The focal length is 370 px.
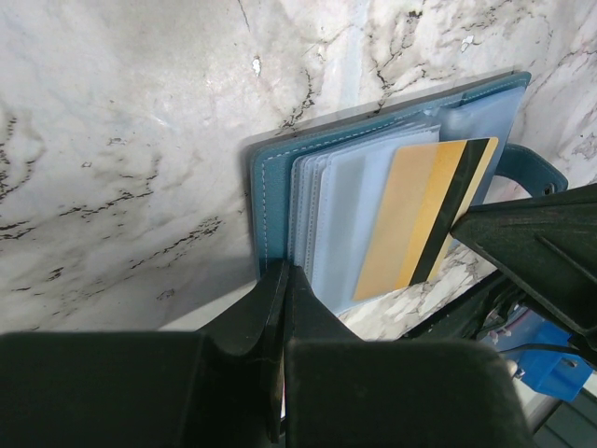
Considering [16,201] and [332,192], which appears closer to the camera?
[16,201]

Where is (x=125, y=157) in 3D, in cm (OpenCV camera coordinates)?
(-4.6, -1.8, 9.4)

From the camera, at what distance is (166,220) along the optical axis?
0.111 meters

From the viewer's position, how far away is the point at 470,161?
0.154 m

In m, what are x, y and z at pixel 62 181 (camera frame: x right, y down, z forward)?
(-0.058, -0.011, 0.088)

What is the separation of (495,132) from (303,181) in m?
0.115

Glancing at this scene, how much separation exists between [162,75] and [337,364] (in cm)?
8.4

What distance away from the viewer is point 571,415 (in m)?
2.268

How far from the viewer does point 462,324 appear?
383mm

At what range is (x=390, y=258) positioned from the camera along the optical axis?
0.176 meters

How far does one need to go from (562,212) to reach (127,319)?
0.183 meters

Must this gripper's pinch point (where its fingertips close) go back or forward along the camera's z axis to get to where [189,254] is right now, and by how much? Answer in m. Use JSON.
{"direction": "back", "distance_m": 0.026}

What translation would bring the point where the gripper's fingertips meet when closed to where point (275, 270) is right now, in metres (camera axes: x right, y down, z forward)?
(-0.003, -0.004, -0.017)

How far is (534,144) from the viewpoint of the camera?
0.804 feet

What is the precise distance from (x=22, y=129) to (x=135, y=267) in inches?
1.95

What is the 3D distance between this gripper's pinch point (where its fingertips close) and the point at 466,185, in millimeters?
90

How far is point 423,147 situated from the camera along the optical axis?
0.466 ft

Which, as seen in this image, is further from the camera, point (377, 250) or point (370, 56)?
point (377, 250)

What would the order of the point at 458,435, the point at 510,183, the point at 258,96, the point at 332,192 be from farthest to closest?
the point at 510,183 > the point at 332,192 > the point at 258,96 > the point at 458,435

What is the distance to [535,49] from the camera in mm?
183

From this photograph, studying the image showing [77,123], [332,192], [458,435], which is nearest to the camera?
[458,435]

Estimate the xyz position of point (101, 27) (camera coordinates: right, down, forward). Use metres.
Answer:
(-0.043, -0.043, 0.077)

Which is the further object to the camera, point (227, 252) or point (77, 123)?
point (227, 252)

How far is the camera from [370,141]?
0.423ft

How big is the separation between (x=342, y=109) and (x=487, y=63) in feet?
0.282

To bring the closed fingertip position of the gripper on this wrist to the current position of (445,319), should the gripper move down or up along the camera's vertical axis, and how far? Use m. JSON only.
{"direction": "down", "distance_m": 0.068}

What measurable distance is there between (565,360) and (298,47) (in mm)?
962
